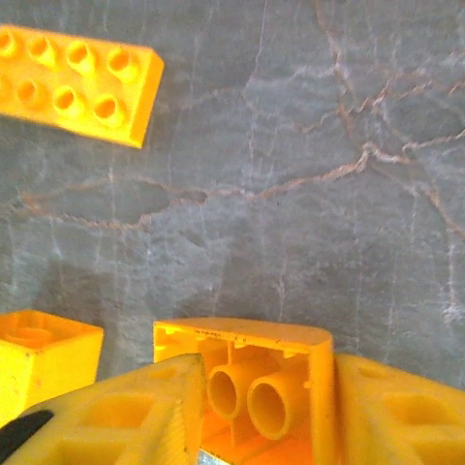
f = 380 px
Counting everything to the gripper's left as seen by the camera, is the plain brick located at 20,373 one of the things counted?
Answer:
Yes
Which way, right or left, should a helper shove the plain brick located at 20,373, as seen by the camera, so the gap between it and the gripper grows?
Answer:
Left
Turn the image a quarter turn anticlockwise: which of the upside-down yellow brick located at 253,373 or the flat eight-stud brick located at 69,82 is then nearer the right-hand edge?
Answer:
The upside-down yellow brick
